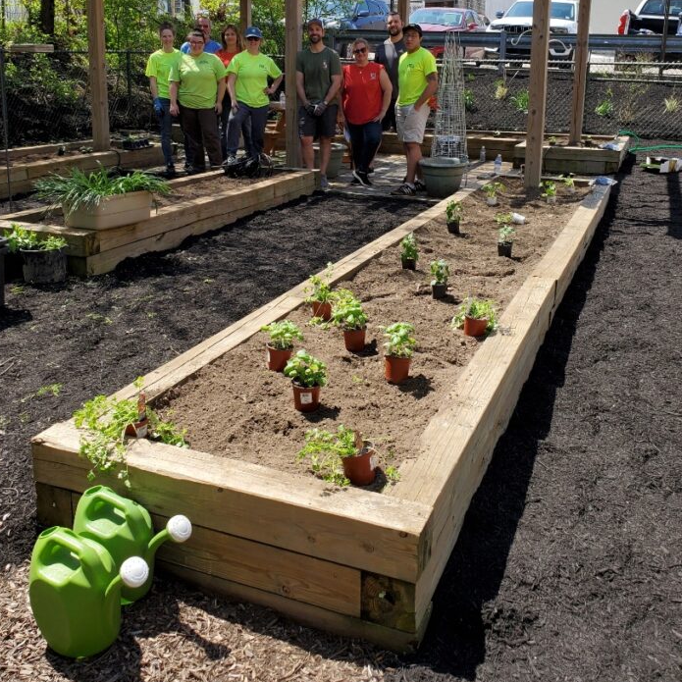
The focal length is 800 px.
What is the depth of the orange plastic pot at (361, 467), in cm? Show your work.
Endpoints: (362, 447), (362, 487)
Physical span ≈ 13.1 cm
Span in the image = 487 − 447 = 40 px
Distance from the camera = focal length × physical span ÷ span in the image = 800 × 13.1 ÷ 40 = 262.0 cm
